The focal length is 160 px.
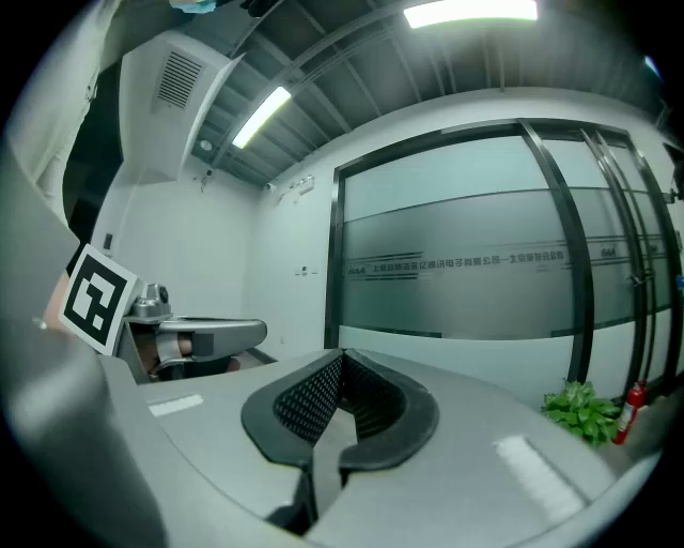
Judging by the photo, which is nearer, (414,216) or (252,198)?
(414,216)

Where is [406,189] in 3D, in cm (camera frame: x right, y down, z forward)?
(56.6, -73.7, 129.6)

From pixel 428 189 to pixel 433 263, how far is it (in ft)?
2.10

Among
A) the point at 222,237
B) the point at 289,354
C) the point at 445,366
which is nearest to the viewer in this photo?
the point at 445,366

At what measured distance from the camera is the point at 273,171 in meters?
2.54

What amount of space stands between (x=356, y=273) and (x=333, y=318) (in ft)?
1.53

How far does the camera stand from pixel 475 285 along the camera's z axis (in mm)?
926

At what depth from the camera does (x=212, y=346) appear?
0.10m

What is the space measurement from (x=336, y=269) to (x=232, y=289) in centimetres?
205.9

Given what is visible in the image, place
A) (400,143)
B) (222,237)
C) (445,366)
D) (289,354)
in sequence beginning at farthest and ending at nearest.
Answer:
(222,237) > (289,354) > (400,143) > (445,366)

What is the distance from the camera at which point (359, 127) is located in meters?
1.68

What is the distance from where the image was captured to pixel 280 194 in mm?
2407

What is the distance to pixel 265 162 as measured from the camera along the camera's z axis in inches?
90.15

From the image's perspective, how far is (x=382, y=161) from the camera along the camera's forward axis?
1474mm

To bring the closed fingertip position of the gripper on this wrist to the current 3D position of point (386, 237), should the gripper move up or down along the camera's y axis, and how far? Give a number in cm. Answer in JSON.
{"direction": "up", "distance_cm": 36.0}

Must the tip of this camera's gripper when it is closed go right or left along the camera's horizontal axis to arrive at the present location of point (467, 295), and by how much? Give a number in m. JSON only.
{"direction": "right", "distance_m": 0.865}

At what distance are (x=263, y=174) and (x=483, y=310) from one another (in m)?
3.65

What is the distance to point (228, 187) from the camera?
234.2 centimetres

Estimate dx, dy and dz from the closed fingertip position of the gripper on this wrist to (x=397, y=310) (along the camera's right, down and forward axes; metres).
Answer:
(0.431, 0.252, 1.112)

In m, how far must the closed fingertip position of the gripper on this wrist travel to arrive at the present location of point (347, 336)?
1.43

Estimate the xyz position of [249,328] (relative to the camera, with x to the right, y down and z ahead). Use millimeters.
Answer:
(-90, 53, 137)

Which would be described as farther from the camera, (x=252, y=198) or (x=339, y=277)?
(x=252, y=198)

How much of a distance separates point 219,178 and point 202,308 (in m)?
2.24

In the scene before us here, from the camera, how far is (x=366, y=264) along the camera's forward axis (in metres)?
1.43

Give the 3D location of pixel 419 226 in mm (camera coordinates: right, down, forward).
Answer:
(614, -371, 1203)

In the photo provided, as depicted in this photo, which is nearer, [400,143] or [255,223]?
[400,143]

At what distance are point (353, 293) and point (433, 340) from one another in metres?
0.77
